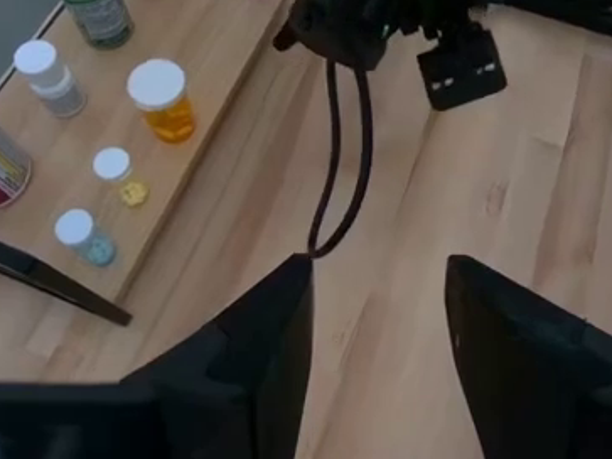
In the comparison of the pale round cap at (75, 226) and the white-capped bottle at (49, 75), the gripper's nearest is the pale round cap.
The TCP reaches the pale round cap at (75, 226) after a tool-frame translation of 20 cm left, 10 cm down and 26 cm forward.
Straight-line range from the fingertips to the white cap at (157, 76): 38 cm.
